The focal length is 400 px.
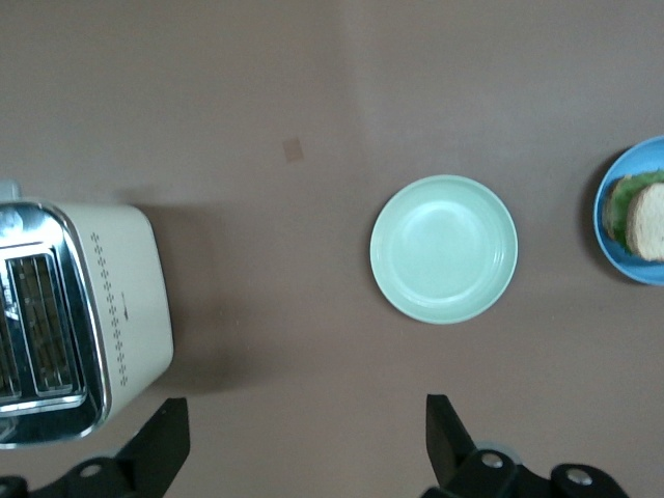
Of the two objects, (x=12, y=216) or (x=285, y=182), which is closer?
(x=12, y=216)

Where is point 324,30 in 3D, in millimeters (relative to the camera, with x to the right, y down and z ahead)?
(-15, -300, 539)

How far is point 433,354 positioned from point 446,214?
0.661 ft

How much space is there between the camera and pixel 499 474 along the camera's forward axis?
0.322 feet

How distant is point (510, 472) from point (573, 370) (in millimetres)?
579

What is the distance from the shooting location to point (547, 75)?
0.542 metres

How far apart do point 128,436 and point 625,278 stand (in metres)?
0.761

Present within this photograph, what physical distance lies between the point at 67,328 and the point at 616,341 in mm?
698

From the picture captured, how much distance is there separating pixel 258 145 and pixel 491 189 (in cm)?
32.8

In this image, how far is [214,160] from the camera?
0.556 meters

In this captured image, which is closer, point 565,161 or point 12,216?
point 12,216

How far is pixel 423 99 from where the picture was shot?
0.546m

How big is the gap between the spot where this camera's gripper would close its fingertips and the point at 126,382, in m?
0.361

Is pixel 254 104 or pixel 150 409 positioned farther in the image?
pixel 150 409

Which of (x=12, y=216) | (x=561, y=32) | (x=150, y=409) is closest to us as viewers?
(x=12, y=216)

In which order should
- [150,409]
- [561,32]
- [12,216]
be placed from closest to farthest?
1. [12,216]
2. [561,32]
3. [150,409]

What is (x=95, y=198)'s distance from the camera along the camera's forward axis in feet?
1.848

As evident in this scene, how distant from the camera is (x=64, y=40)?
0.543 metres

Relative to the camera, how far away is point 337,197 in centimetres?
56.0

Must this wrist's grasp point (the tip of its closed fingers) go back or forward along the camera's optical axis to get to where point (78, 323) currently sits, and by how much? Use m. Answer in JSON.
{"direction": "forward", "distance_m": 0.232}

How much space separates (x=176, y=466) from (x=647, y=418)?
2.301 feet

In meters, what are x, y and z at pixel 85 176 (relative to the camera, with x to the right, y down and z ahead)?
(-0.351, -0.107, 0.560)

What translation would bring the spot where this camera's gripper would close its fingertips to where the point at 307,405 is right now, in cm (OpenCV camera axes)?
(-3.0, 16.1, 42.5)

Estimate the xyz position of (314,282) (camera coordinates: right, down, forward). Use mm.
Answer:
(-29, 42, 571)

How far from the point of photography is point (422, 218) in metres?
0.554

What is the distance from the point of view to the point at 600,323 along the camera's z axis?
573mm

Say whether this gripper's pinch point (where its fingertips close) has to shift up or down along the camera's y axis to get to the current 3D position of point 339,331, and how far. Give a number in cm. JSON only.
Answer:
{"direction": "down", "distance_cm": 5.0}
